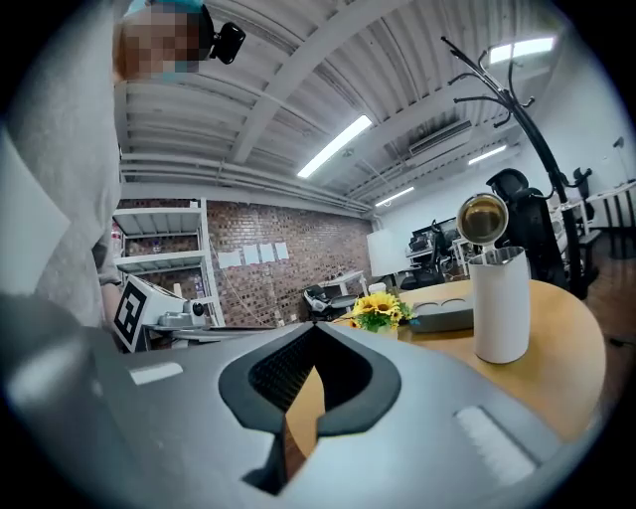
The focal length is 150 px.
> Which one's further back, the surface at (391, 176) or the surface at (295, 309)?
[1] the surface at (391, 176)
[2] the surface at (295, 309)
1
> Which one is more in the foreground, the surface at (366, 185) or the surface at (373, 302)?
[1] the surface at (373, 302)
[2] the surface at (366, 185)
1
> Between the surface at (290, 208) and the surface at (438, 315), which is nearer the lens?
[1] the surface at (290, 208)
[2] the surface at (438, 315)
2
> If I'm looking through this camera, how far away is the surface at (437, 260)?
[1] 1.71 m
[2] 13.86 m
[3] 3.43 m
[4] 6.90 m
1
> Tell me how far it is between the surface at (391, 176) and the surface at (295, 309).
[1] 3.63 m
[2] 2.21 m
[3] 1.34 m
1
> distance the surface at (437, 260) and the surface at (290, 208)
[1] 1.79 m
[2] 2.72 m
2
